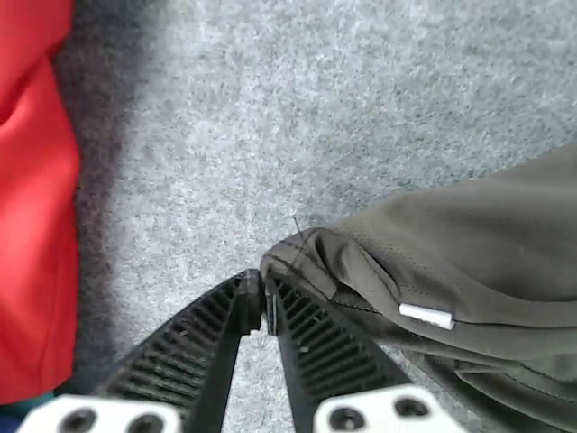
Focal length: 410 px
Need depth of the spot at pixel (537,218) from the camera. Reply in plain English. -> Maybe 0.138 m.
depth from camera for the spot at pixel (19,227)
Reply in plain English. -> Somewhere near 0.133 m.
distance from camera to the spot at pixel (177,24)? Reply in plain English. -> Approximately 0.144 m.
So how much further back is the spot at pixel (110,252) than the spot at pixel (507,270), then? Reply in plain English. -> That's about 0.026 m.
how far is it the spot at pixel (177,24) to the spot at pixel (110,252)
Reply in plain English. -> Close to 0.092 m.
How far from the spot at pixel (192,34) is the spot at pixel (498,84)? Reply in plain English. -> It comes to 0.108 m.
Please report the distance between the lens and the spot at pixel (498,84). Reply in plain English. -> It's roughly 0.143 m from the lens.
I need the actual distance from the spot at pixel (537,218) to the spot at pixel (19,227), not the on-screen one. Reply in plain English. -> Just about 0.170 m.
